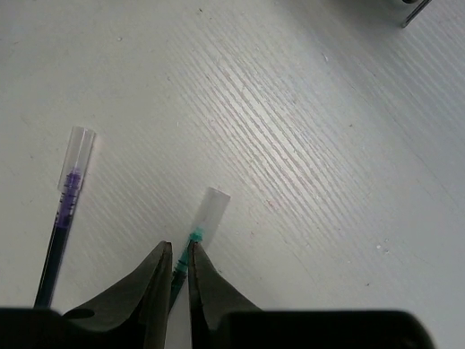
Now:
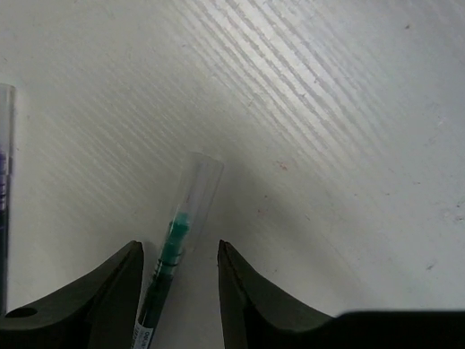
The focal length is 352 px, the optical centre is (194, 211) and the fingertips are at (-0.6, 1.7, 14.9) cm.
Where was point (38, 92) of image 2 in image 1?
[111, 138]
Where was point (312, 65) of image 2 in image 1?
[292, 141]
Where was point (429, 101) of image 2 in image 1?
[365, 171]
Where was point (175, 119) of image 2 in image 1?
[201, 166]
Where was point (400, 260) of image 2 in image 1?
[347, 277]
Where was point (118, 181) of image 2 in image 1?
[157, 203]
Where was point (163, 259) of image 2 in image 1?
[182, 260]
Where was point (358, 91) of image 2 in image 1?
[321, 160]
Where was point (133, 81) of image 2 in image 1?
[176, 138]
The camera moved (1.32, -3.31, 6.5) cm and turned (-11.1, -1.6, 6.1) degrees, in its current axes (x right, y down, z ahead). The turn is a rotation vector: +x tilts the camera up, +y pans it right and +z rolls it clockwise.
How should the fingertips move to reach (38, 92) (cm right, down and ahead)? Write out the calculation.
In image 1: (111, 138)
Lens distortion: small
Corrected for the turn = (111, 138) rotated by (11.1, 1.6, -6.1) degrees = (105, 73)
Disparity in x = 105 − 38 = 67 px
Pixels from centre = 105 − 194 = -89 px
Depth = (focal length × move right − pixels from centre × move ahead) / disparity = (352 × 1.32 − (-89) × 6.5) / 67 = (464.64 − (-578.5)) / 67 = 1043.14 / 67 = 15.6 cm
Right of the camera = (x − centre x) × depth / focal length = (38 − 194) × 15.6 / 352 = -6.9 cm
Down from the camera = (y − centre y) × depth / focal length = (92 − 211) × 15.6 / 352 = -5.3 cm
Offset = (right, down, depth) − fingertips = (-6.9, -5.3, 15.6) − (-0.6, 1.7, 14.9) = (-6.3, -7.0, 0.7) cm
Between the fingers? no
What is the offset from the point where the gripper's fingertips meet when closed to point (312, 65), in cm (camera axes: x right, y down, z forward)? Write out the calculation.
In image 1: (292, 141)
Lens distortion: small
Corrected for the turn = (292, 141) rotated by (11.1, 1.6, -6.1) degrees = (297, 54)
Disparity in x = 297 − 312 = -15 px
Pixels from centre = 297 − 194 = 103 px
Depth = (focal length × move right − pixels from centre × move ahead) / disparity = (352 × 1.32 − 103 × 6.5) / (-15) = (464.64 − 669.5) / (-15) = -204.86 / (-15) = 13.7 cm
Right of the camera = (x − centre x) × depth / focal length = (312 − 194) × 13.7 / 352 = 4.6 cm
Down from the camera = (y − centre y) × depth / focal length = (65 − 211) × 13.7 / 352 = -5.7 cm
Offset = (right, down, depth) − fingertips = (4.6, -5.7, 13.7) − (-0.6, 1.7, 14.9) = (5.2, -7.4, -1.2) cm
Between the fingers? no
